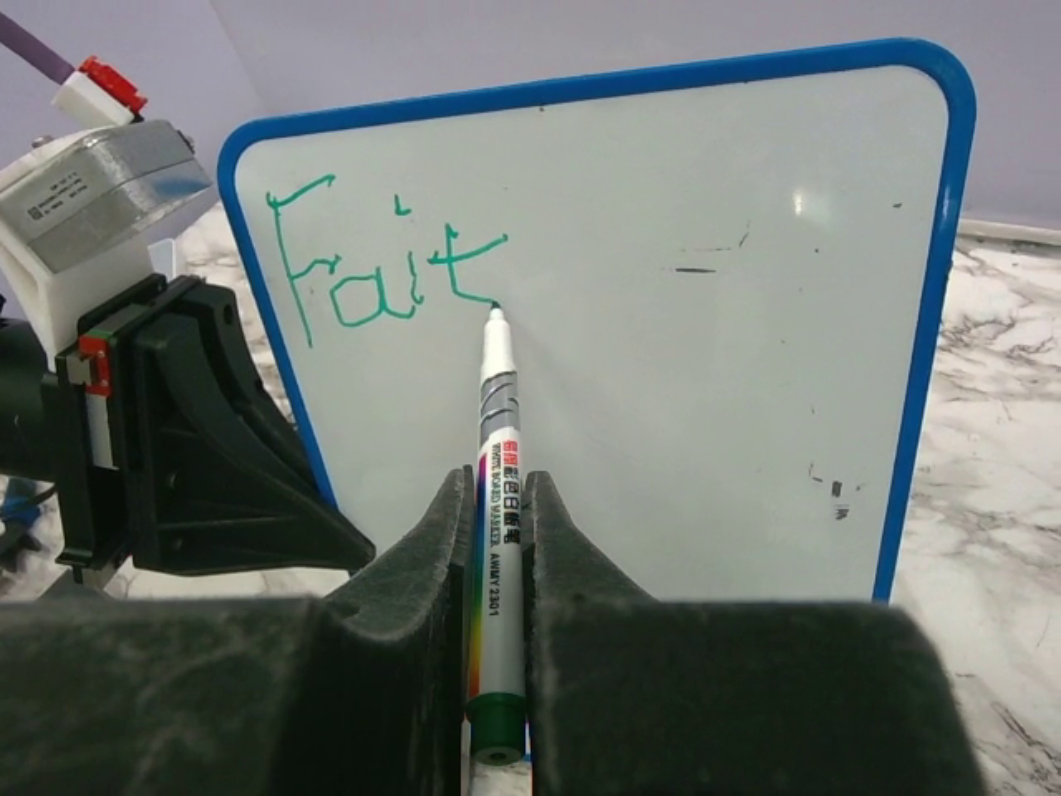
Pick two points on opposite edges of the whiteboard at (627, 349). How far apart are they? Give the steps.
Real span ≈ 20.9 cm
Edges: (287, 390), (940, 312)
Apparent span = √((940 − 287)² + (390 − 312)²) = 658 px
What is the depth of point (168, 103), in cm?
72.0
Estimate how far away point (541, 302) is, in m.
0.199
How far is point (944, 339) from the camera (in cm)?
44.3
